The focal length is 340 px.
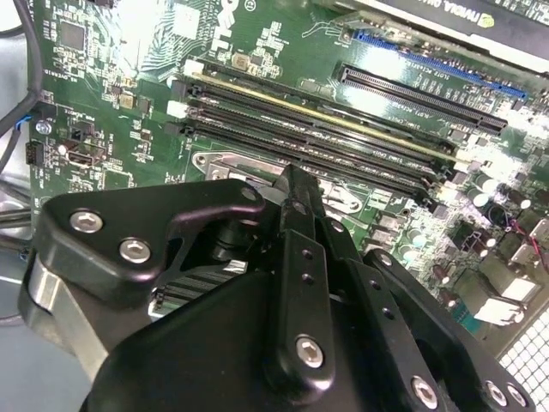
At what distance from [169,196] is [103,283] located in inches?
1.23

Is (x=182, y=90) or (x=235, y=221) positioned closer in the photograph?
(x=235, y=221)

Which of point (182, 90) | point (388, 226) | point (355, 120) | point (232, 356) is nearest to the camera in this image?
point (232, 356)

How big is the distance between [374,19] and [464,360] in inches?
3.83

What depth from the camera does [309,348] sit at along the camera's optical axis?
63 millimetres

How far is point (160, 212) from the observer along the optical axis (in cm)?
8.4

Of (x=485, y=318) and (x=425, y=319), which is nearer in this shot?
(x=425, y=319)

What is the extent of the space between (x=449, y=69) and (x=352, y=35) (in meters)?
0.049

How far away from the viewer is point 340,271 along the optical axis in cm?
10.2

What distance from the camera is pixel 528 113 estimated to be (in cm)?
18.0

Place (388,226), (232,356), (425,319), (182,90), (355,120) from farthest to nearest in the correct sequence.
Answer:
(388,226) > (355,120) > (182,90) > (425,319) > (232,356)

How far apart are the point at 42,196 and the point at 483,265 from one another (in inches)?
11.26

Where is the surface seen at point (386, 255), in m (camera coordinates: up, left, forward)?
(-0.019, -0.041, 0.123)

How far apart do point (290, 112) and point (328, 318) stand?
130 millimetres

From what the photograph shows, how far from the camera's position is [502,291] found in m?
0.203

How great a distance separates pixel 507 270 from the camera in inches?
7.98

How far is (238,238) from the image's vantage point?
10.7cm

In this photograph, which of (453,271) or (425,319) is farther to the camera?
(453,271)

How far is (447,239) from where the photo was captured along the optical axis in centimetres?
21.8

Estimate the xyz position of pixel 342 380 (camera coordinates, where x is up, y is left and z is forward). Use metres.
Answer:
(-0.036, -0.014, 0.068)

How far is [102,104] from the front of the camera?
182mm

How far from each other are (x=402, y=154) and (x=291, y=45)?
85 millimetres

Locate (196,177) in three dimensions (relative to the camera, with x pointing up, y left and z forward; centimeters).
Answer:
(1.6, 4.5, 20.1)
